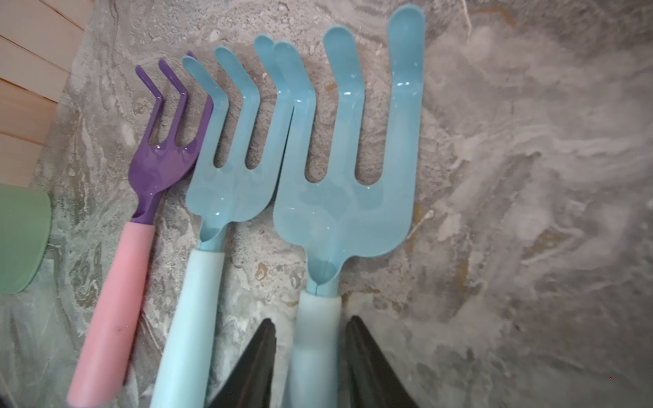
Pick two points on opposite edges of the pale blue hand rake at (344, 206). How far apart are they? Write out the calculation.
Real size ~ 6.5 cm
Edge pixels: (274, 206), (412, 206)
Apparent size = 412 - 274 = 138 px
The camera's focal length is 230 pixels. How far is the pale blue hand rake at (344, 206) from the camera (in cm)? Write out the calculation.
Distance from the camera = focal length * real size / apparent size = 230 * 6.5 / 138 = 10.8 cm
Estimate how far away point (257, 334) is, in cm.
8.2
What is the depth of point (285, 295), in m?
0.115
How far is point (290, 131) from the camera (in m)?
0.128
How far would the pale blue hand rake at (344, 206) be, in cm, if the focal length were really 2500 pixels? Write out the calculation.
Distance from the camera = focal length * real size / apparent size = 2500 * 6.5 / 138 = 117.8 cm
